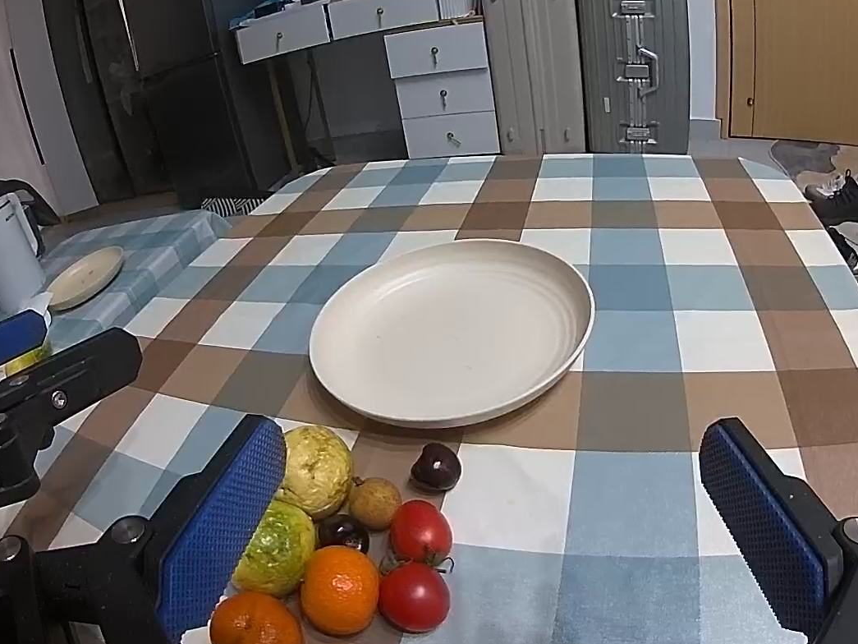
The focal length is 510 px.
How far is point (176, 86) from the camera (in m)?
2.059
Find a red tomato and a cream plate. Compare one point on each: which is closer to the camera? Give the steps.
Red tomato: at (411, 593), depth: about 19.1 cm
Cream plate: at (448, 333), depth: about 37.8 cm
Compare the depths: 19.1 < 37.8
Closer to the camera: red tomato
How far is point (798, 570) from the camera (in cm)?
6.1
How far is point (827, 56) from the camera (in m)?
2.035
